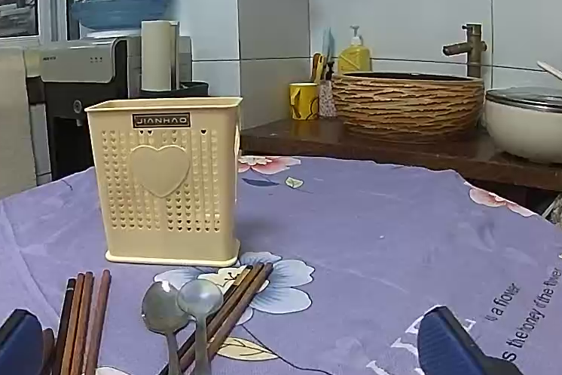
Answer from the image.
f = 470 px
Q: To move the cream perforated utensil holder located at (x=163, y=154) away from the middle of the image, do I slide it right or left?
A: left
Q: Poking the cream perforated utensil holder located at (x=163, y=154) so it moves toward the image's vertical centre line: right or left side?
A: left
